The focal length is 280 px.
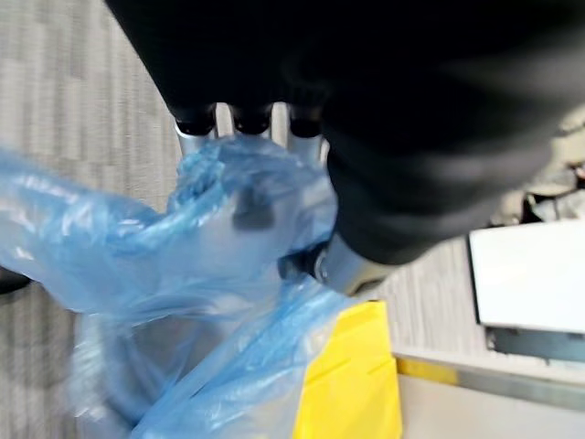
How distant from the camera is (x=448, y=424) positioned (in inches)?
19.91

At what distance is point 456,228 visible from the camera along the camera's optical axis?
0.06 metres

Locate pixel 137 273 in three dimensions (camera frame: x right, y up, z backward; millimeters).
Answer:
(-69, -16, -124)

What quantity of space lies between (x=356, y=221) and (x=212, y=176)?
8.0 cm

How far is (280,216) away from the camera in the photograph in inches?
4.58

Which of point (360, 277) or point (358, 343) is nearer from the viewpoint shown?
point (360, 277)

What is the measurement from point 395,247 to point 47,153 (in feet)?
2.12

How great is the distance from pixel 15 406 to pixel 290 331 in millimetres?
604

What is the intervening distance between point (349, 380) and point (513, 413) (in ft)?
0.89

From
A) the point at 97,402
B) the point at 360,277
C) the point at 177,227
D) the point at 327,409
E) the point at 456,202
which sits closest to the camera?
the point at 456,202

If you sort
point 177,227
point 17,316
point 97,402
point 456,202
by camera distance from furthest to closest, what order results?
point 17,316
point 97,402
point 177,227
point 456,202

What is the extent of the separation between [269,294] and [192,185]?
58 millimetres

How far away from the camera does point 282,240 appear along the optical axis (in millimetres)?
119

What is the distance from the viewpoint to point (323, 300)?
0.12 metres

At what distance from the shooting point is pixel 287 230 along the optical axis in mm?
118

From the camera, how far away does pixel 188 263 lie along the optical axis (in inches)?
4.69

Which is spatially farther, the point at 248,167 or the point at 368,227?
the point at 248,167

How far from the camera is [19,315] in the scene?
1.510ft

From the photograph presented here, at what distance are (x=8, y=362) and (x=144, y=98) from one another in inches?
21.09

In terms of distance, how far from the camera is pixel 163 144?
2.066 ft

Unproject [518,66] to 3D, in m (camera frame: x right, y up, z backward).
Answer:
(0.030, 0.023, -0.039)

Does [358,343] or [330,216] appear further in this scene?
[358,343]

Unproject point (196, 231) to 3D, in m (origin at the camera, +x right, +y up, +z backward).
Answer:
(-0.041, 0.002, -0.114)
